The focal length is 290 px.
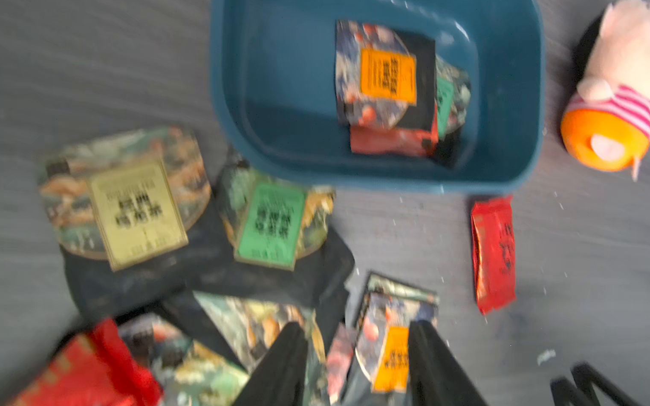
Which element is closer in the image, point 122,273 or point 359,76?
point 122,273

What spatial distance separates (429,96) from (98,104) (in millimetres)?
229

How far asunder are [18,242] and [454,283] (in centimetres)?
31.3

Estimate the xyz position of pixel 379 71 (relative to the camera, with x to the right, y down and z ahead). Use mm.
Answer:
(44, -98, 216)

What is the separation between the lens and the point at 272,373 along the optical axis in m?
0.075

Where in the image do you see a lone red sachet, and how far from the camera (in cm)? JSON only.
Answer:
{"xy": [494, 254], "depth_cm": 27.7}

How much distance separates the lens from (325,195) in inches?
8.13

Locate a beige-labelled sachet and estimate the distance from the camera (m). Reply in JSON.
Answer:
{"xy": [134, 214], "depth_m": 0.171}

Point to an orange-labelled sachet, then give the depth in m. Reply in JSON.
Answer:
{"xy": [387, 71], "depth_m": 0.218}

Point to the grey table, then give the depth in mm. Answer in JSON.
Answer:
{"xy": [46, 41], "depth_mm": 165}

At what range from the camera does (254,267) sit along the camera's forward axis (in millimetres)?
183

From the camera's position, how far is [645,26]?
249 mm

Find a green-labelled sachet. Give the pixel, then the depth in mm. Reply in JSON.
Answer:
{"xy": [270, 222], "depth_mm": 191}

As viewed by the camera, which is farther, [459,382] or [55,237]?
[55,237]

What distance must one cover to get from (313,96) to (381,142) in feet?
0.209

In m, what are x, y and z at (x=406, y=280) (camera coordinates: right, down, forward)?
(0.075, 0.064, 0.257)

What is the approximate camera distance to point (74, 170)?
16.7 cm

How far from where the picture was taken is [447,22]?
24.7cm

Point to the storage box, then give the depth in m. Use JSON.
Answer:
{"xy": [529, 76], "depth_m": 0.218}

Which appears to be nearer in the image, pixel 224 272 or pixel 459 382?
pixel 459 382

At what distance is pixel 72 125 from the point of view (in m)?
0.172

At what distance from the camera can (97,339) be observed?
17.0 cm

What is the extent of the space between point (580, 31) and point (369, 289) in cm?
41.7
